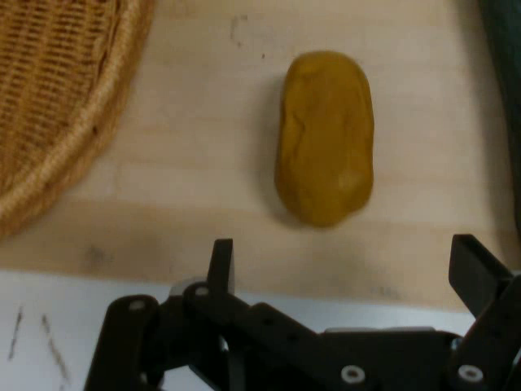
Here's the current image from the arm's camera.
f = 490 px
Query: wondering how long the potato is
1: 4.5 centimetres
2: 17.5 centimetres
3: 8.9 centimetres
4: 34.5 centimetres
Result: 3: 8.9 centimetres
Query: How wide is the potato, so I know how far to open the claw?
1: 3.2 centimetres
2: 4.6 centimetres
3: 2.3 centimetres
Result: 2: 4.6 centimetres
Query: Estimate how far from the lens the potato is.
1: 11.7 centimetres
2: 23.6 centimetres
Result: 2: 23.6 centimetres
